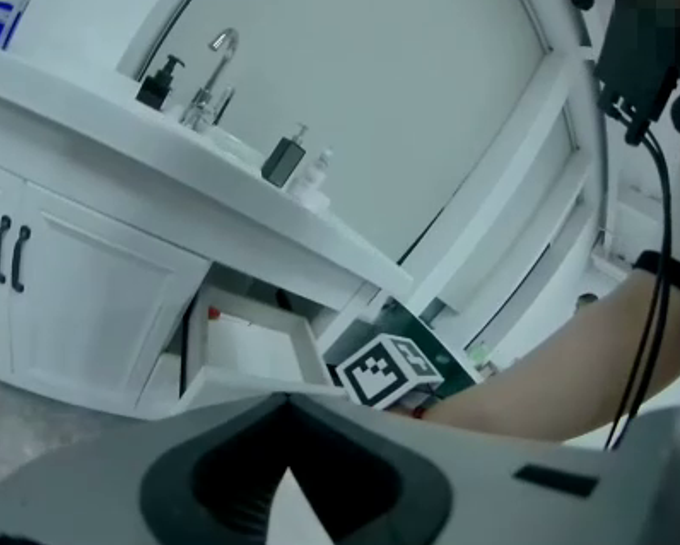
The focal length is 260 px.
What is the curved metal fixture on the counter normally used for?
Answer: Dispensing water
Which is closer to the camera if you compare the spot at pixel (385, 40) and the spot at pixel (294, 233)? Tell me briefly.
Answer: That's the spot at pixel (294, 233).
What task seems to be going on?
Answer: Opening or closing a drawer, or handling its contents
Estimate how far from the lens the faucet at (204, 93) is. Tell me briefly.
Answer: I'd estimate 51 cm.
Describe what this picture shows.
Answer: A tilted wrist-camera view shows a white bathroom-style vanity with a faucet and pump bottles on top, an open drawer below, and a person's arm at the right beside a cube with black-and-white markers.
